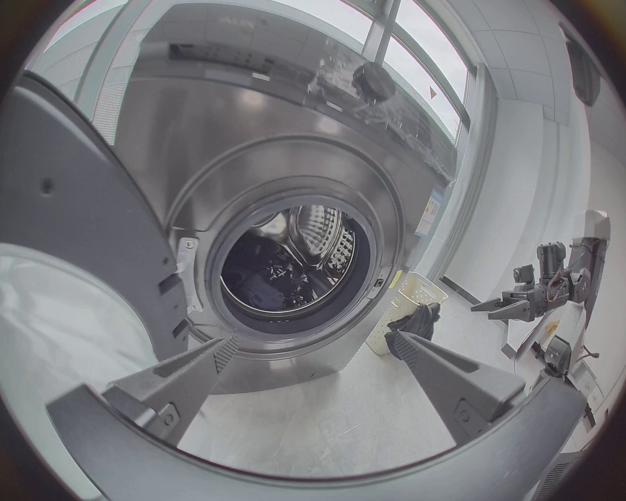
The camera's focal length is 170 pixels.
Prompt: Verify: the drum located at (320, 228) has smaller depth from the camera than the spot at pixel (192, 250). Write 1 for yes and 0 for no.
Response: 0

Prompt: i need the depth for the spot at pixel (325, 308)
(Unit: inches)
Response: approx. 16.3 in

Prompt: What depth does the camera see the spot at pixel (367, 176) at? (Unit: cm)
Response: approx. 24.0 cm

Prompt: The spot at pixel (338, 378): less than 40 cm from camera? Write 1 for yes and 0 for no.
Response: 0

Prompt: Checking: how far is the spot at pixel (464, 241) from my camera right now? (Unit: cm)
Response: approx. 175.7 cm

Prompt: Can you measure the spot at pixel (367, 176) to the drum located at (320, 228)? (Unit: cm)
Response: approx. 38.5 cm

